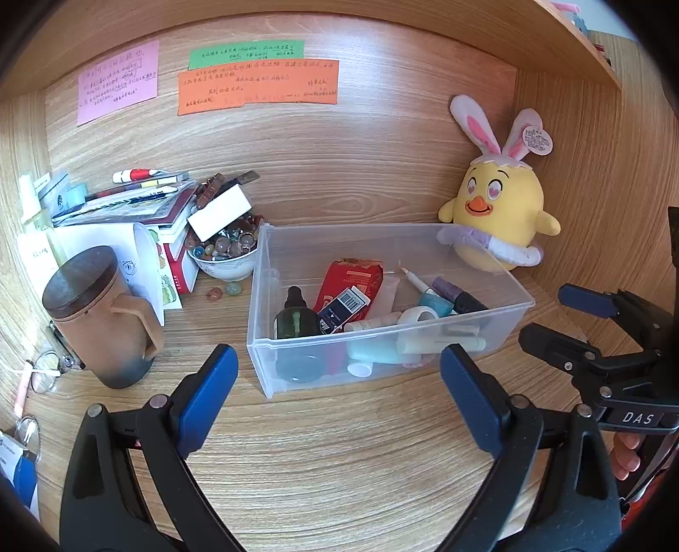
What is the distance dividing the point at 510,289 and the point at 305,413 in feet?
0.779

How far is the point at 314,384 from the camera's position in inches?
8.13

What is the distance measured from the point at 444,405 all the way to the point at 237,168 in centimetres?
36.7

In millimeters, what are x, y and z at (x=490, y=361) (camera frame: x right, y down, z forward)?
(164, 94, 238)

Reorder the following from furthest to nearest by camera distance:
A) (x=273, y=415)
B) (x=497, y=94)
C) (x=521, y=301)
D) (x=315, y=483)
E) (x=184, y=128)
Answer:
(x=497, y=94) > (x=184, y=128) > (x=521, y=301) > (x=273, y=415) > (x=315, y=483)

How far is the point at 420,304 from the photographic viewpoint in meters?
0.272

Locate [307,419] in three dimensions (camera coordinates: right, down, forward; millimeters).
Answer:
(-26, 119, 190)

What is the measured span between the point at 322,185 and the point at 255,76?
18.5cm

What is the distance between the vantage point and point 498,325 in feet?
0.692

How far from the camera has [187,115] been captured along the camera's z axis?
9.74 inches

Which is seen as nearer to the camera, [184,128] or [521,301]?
[521,301]

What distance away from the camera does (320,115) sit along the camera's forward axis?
0.977 ft

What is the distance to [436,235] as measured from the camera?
329 millimetres

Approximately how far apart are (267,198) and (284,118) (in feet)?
0.378

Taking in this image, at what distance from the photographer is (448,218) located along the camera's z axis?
1.332 ft

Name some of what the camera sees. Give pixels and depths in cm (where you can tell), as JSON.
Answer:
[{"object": "red packet", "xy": [352, 283], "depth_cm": 26.6}, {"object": "yellow plush chick", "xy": [499, 217], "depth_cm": 29.6}, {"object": "brown lidded mug", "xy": [106, 319]}, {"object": "clear plastic bin", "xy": [361, 242]}, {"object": "dark green dropper bottle", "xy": [295, 316], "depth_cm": 23.3}]

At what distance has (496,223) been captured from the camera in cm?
29.9

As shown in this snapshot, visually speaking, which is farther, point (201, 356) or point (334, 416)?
point (201, 356)
